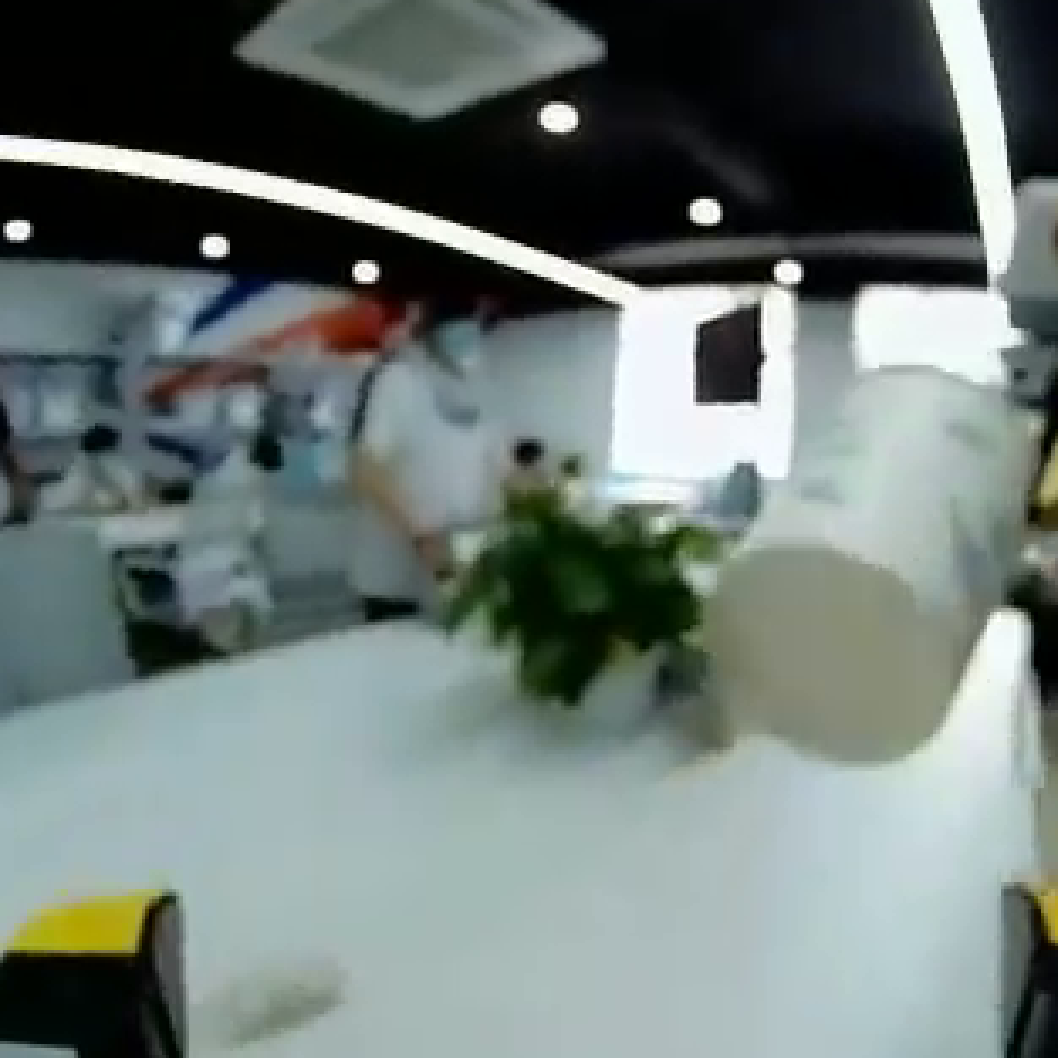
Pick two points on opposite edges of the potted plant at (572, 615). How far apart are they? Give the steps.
True size ≈ 24.6 cm
Opposite edges: (546, 702), (604, 511)
Size in the image = √((604 - 546)² + (702 - 511)²) = 200 px
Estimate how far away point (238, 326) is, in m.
4.97
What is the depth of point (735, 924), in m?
0.53
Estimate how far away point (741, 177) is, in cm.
383.5
